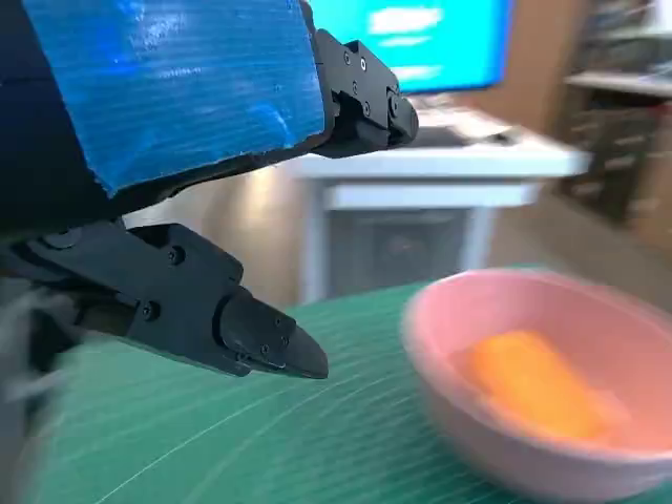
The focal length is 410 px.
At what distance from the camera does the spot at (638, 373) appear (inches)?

12.3 inches

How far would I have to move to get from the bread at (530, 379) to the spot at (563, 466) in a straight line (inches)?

3.8 inches

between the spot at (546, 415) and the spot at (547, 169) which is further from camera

the spot at (547, 169)

